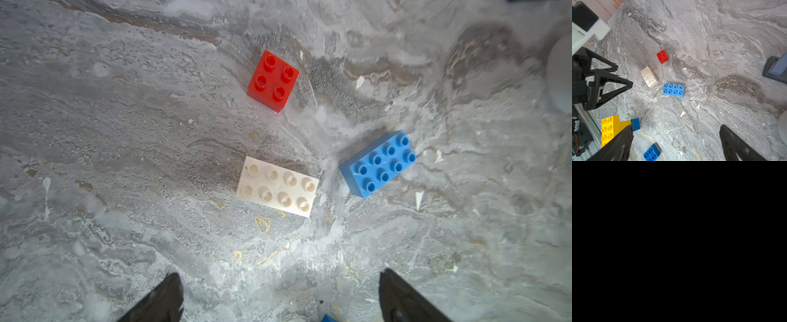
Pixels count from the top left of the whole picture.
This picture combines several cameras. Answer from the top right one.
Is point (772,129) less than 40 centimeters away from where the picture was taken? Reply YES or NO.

YES.

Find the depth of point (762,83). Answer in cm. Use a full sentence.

In camera coordinates, point (762,83) has a depth of 25.2 centimeters.

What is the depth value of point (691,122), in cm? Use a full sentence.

Relative to the camera, point (691,122) sits at a depth of 26.4 centimeters.

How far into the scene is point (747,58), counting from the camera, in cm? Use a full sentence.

In this image, the depth of point (747,58) is roughly 27.5 centimeters.

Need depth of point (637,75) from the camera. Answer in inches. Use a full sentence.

Relative to the camera, point (637,75) sits at a depth of 13.3 inches.

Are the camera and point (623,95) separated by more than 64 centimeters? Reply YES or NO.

NO.

